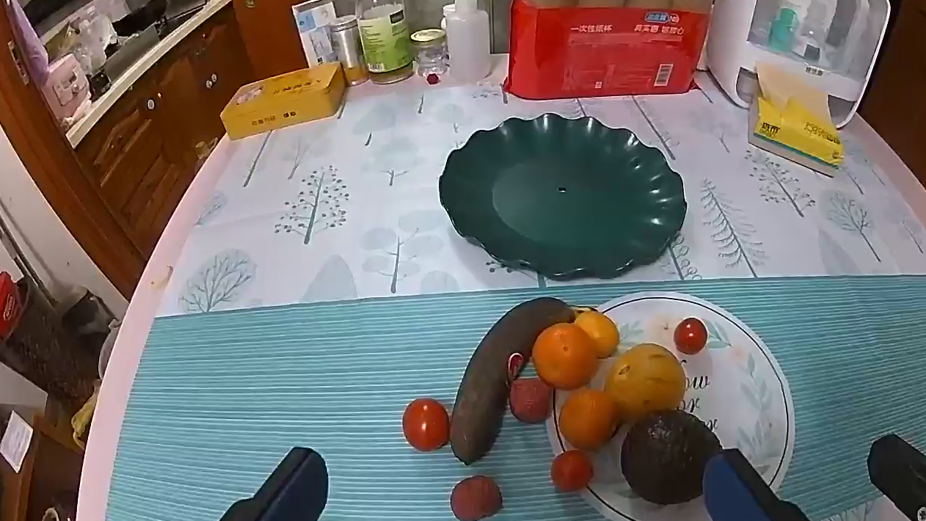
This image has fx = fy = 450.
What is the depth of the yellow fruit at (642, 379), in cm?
30.2
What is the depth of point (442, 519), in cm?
27.8
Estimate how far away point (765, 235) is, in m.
0.419
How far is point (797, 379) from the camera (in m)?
0.327
